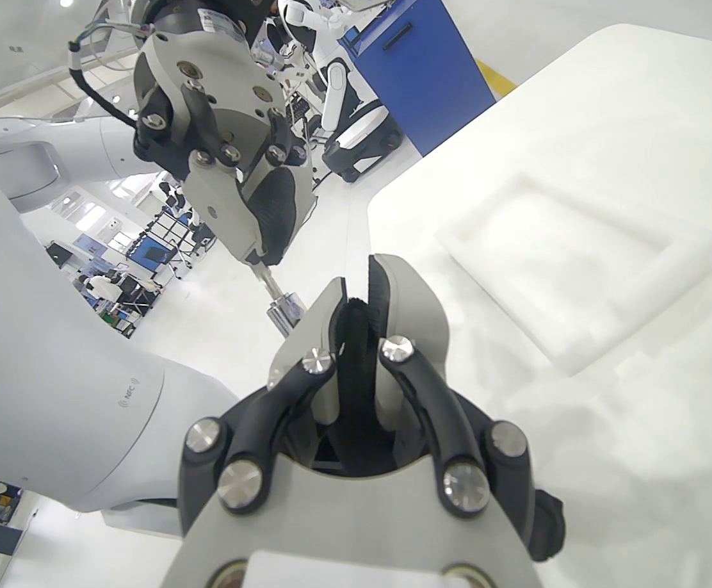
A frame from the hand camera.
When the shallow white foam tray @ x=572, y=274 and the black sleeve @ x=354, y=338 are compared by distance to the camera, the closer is the black sleeve.
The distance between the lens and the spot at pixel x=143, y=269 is two hundred one inches.
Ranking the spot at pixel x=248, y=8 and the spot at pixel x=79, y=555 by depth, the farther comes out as the spot at pixel x=79, y=555.
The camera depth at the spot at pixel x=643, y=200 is thirteen inches.
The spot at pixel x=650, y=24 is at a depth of fifty-four inches.
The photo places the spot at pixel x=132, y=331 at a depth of one hundred ninety-four inches.
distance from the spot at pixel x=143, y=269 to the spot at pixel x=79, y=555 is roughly one hundred sixty-six inches
